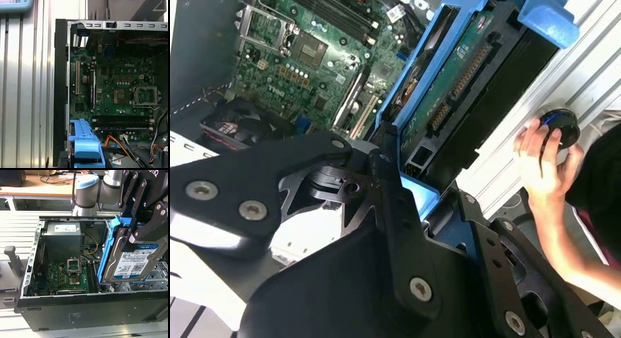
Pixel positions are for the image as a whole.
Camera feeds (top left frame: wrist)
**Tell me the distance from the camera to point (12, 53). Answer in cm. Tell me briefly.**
Point (12, 53) has a depth from the camera of 47.2 cm.

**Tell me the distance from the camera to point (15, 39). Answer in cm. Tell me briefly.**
Point (15, 39) has a depth from the camera of 47.6 cm.

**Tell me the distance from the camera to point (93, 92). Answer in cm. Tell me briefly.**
Point (93, 92) has a depth from the camera of 38.8 cm.

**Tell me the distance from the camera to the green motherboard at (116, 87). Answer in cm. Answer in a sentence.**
The green motherboard at (116, 87) has a depth from the camera of 46.5 cm.

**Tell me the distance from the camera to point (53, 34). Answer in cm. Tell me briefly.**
Point (53, 34) has a depth from the camera of 48.7 cm.

